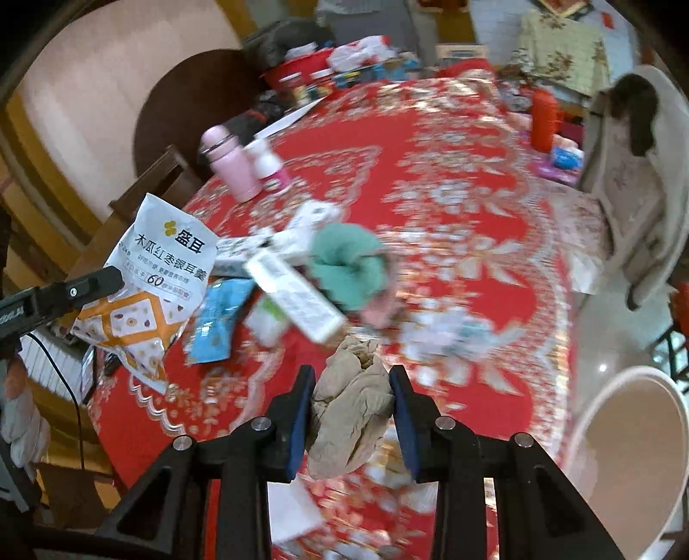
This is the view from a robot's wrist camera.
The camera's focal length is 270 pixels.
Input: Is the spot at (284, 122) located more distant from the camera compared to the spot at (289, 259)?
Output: yes
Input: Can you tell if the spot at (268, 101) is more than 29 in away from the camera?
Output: yes
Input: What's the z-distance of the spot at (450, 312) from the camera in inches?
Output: 8.7 in
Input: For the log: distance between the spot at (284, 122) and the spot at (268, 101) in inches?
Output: 17.9 in
